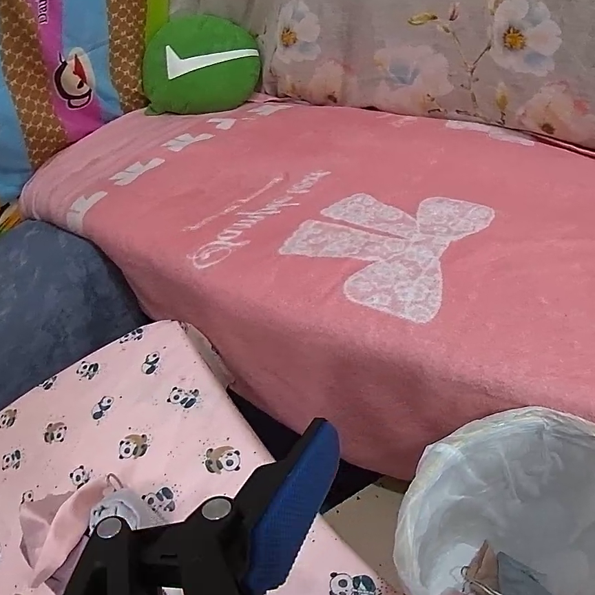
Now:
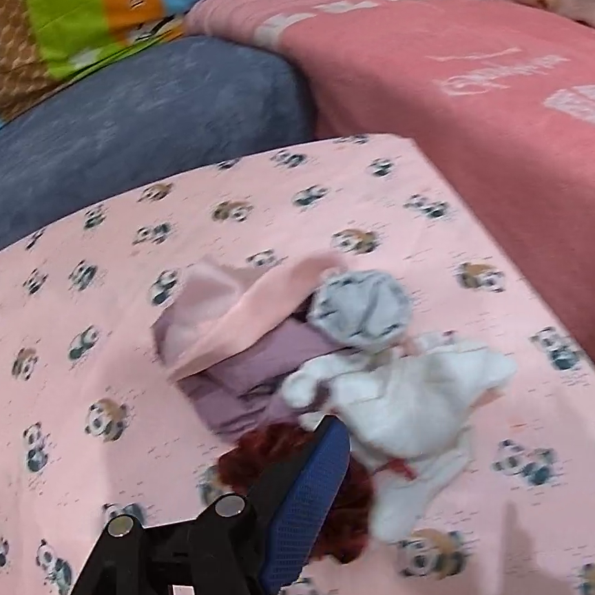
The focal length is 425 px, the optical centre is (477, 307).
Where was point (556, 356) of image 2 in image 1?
hidden
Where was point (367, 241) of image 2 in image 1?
[141, 444]
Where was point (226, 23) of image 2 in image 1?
[47, 208]
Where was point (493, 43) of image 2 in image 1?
[256, 179]
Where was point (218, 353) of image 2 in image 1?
[51, 566]
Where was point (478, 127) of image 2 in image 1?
[223, 297]
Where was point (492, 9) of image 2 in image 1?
[271, 129]
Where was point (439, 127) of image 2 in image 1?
[199, 300]
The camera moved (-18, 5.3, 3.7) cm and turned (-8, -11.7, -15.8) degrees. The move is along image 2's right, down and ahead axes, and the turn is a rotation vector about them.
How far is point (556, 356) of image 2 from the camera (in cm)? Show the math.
Same point in image 1: hidden, so can't triangulate
Depth by eye ≈ 29.1 cm
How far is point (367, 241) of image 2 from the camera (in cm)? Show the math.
Same point in image 1: (141, 444)
Lens distortion: too large to triangulate
Depth by eye ≈ 32.0 cm
